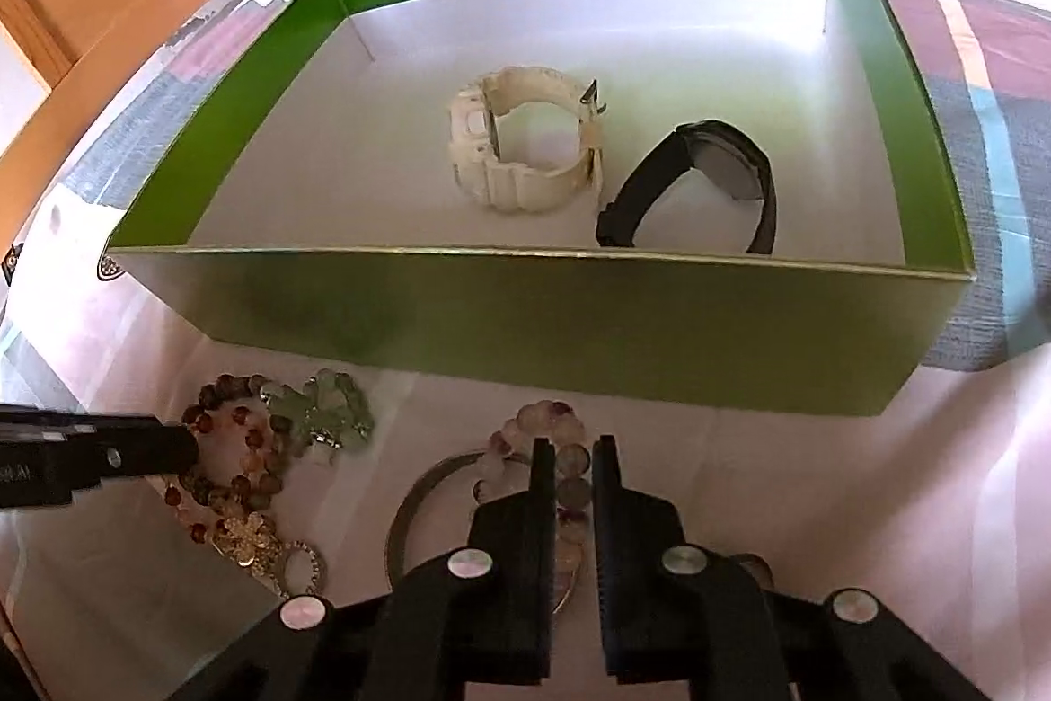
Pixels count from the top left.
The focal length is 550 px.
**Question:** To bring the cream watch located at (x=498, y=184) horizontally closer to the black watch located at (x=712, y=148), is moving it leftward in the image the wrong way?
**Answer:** Yes.

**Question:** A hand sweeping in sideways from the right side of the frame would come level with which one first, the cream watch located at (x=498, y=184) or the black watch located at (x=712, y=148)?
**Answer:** The black watch.

